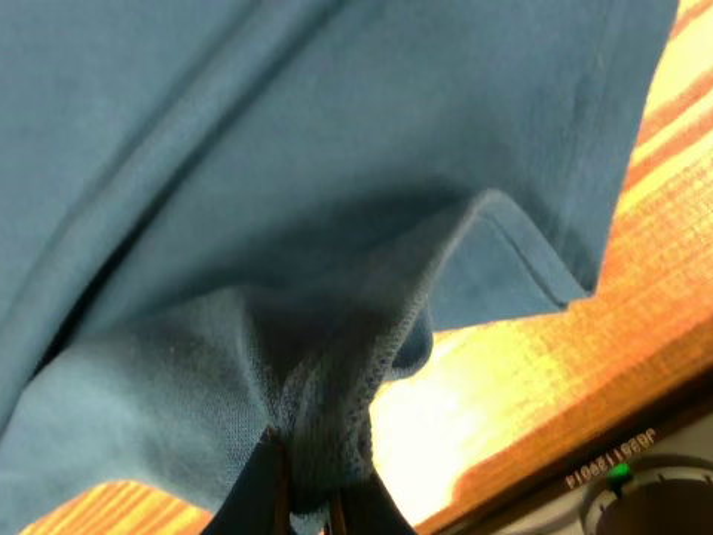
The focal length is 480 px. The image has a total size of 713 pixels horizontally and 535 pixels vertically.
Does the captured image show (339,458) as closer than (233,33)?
Yes

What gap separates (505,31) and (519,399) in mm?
167

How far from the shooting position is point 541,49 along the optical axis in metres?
0.188

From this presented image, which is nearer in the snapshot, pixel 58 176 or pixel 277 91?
pixel 277 91

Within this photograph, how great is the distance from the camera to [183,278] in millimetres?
241

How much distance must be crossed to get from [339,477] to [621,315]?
19.7 centimetres

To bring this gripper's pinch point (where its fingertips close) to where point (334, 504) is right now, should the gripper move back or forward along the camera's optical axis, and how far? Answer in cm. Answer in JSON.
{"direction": "back", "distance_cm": 3.1}

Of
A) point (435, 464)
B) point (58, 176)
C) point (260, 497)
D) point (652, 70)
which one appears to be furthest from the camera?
point (435, 464)

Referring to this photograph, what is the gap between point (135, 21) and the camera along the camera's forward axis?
203 mm

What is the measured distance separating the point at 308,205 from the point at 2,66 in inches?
6.51

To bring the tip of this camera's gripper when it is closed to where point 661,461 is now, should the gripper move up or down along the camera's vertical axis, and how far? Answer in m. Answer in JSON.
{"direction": "down", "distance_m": 0.046}

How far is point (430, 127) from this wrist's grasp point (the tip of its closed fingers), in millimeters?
148

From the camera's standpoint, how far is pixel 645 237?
8.30 inches

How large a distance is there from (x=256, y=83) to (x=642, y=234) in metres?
0.175

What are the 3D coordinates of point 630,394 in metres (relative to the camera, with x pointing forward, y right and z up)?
(0.236, 0.128, -0.060)

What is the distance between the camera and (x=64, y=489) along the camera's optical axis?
0.298m

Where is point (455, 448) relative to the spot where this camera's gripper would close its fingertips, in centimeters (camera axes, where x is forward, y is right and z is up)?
(16.5, 6.0, -6.1)

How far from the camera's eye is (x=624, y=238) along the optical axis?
212 mm

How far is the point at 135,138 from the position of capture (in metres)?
0.220

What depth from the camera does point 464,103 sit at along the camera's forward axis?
198 millimetres

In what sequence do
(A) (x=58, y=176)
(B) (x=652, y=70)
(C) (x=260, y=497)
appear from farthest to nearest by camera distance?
1. (A) (x=58, y=176)
2. (B) (x=652, y=70)
3. (C) (x=260, y=497)

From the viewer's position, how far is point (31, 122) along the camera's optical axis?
0.748 feet

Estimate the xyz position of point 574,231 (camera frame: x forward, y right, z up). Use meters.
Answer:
(0.210, 0.091, 0.015)

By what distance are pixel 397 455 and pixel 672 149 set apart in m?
0.193

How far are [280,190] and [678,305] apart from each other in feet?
0.596

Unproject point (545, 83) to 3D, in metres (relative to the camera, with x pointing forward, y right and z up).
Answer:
(0.192, 0.073, 0.071)
